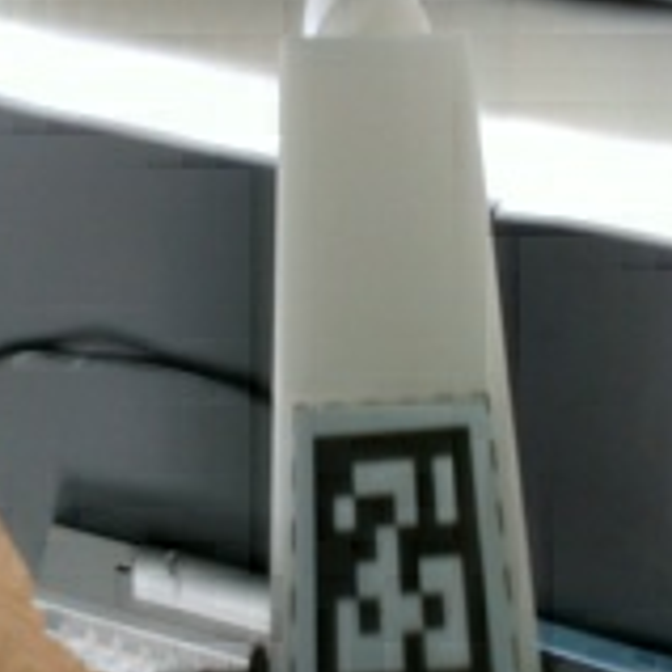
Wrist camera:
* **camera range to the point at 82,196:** 290 mm
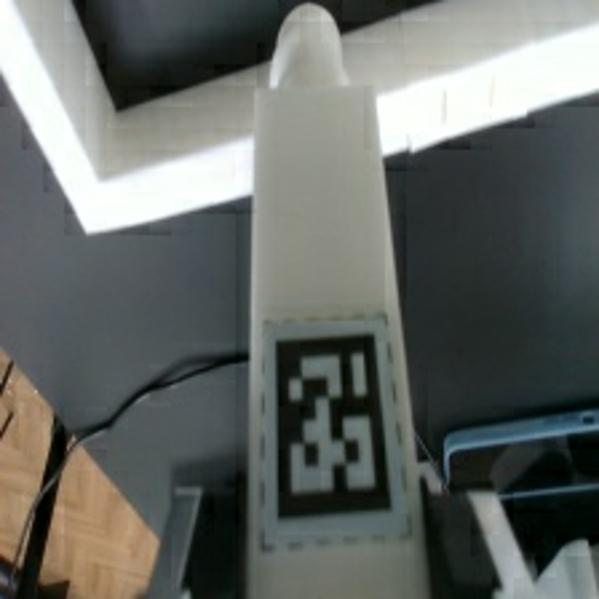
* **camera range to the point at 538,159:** 242 mm
